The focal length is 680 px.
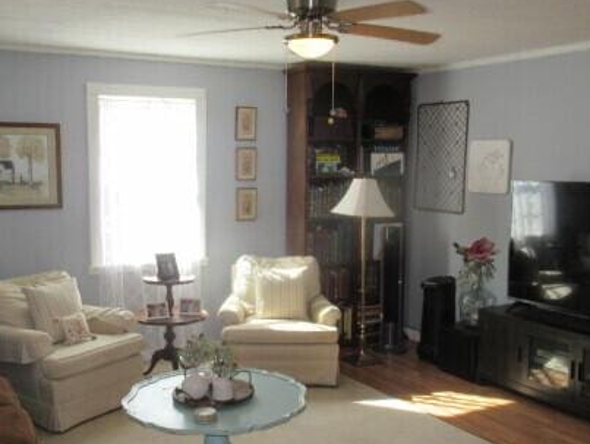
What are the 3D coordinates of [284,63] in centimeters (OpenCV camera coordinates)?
(-9, -130, 567)

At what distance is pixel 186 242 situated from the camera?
549 centimetres

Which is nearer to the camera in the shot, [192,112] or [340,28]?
[340,28]

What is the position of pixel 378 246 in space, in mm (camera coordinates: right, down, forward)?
(710, 215, 5851)

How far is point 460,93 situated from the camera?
5650mm

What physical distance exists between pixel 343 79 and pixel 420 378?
98.1 inches

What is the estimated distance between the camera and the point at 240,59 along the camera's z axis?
537 cm

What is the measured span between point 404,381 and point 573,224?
5.24 feet

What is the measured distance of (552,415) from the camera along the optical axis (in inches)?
172

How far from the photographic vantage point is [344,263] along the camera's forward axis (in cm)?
594

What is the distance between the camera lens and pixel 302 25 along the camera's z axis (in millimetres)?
3011

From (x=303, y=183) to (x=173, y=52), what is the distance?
4.94ft

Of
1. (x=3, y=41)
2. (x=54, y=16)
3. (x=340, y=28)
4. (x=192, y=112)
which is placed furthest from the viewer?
(x=192, y=112)

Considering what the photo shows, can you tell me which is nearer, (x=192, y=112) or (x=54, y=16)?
(x=54, y=16)

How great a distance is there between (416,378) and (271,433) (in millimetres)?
1497

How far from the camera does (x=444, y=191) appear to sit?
5.83 m

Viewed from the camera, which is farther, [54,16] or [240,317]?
[240,317]

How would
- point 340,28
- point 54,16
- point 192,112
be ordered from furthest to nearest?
1. point 192,112
2. point 54,16
3. point 340,28

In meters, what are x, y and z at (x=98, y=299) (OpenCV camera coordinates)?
(-1.51, 0.60, 5.17)

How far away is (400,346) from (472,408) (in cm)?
138

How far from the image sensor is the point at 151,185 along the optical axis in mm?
5298

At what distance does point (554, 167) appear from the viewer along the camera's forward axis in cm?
487

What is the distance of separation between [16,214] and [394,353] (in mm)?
3169
